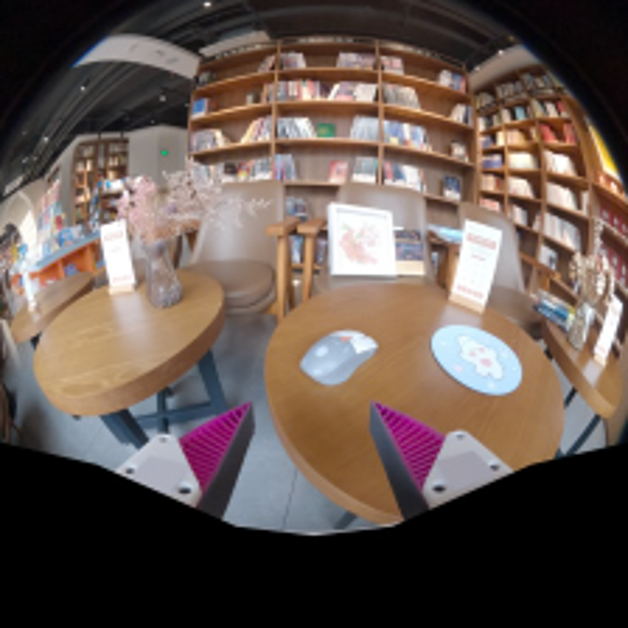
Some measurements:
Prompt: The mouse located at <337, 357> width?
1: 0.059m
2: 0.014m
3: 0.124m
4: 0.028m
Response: 1

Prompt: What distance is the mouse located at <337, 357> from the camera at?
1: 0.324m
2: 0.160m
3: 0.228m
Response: 1

